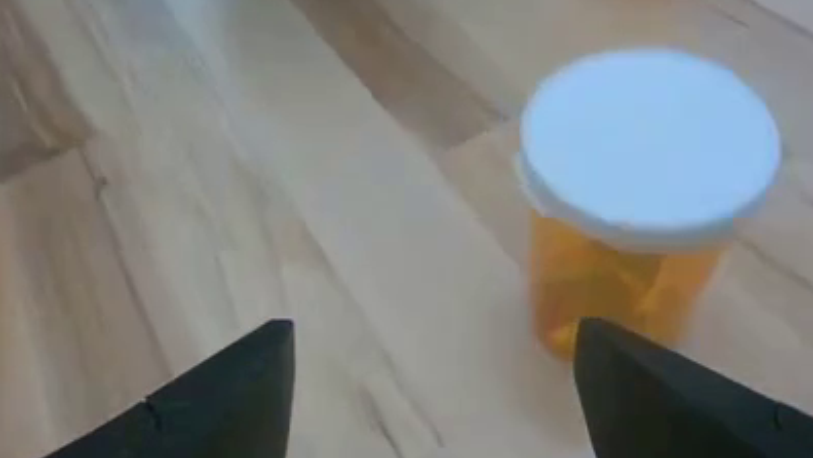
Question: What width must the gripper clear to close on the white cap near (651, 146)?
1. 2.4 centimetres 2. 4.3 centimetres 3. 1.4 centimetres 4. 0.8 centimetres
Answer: 2.

